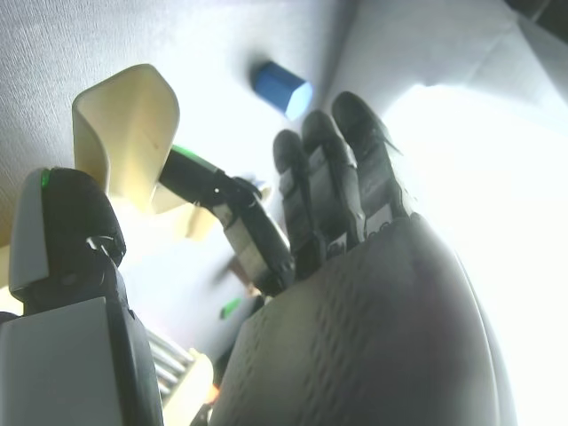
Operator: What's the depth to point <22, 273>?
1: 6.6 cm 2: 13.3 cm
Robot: 1
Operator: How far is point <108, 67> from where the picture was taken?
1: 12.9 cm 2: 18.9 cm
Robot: 1
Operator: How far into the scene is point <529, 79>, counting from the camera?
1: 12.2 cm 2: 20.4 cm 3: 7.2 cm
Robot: 2
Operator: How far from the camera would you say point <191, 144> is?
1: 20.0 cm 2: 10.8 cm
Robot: 1
